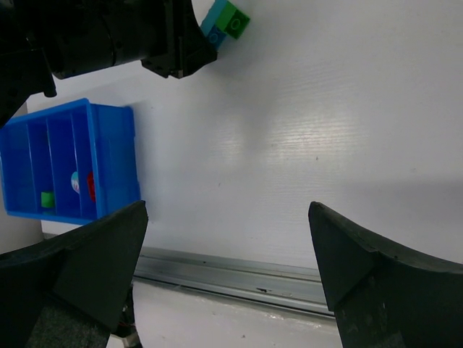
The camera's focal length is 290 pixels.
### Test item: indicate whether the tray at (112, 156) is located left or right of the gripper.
Should be left.

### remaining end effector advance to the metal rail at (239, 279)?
6.8 centimeters ahead.

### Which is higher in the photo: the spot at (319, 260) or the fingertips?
The fingertips are higher in the photo.

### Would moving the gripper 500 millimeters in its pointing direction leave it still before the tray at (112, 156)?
no

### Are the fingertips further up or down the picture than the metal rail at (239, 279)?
The fingertips are further up in the picture.

